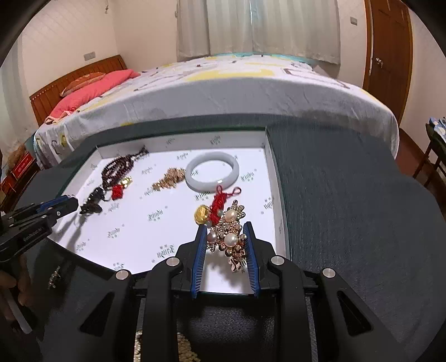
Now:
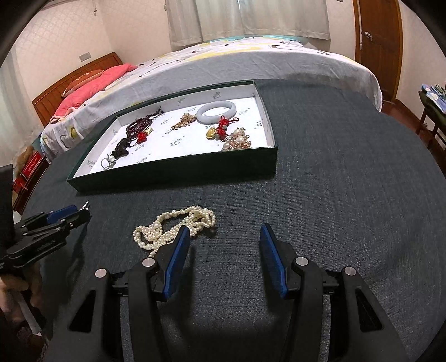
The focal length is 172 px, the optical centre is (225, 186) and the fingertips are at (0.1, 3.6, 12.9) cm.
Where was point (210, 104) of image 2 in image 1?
[206, 152]
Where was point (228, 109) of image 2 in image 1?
[229, 168]
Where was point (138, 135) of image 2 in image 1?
[114, 187]
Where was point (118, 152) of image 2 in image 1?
[89, 207]
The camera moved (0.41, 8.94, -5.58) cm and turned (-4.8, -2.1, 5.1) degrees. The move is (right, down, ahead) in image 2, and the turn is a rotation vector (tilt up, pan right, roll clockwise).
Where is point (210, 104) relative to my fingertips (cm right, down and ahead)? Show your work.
In image 1: (206, 152)
Lens distortion: too large to triangulate
Estimated depth ≈ 28.6 cm
Right of the camera ≈ -2.7 cm
Down from the camera ≈ -15.1 cm
From the fingertips = (right, down, depth) - fingertips = (-2.7, -15.1, 28.6) - (0.1, 3.6, 12.9) = (-2.8, -18.7, 15.7) cm
Between the fingers? no
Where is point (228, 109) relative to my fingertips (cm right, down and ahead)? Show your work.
In image 1: (229, 168)
Lens distortion: too large to triangulate
Estimated depth ≈ 27.7 cm
Right of the camera ≈ 0.6 cm
Down from the camera ≈ -13.5 cm
From the fingertips = (right, down, depth) - fingertips = (0.6, -13.5, 27.7) - (0.1, 3.6, 12.9) = (0.5, -17.1, 14.8) cm
Between the fingers? no
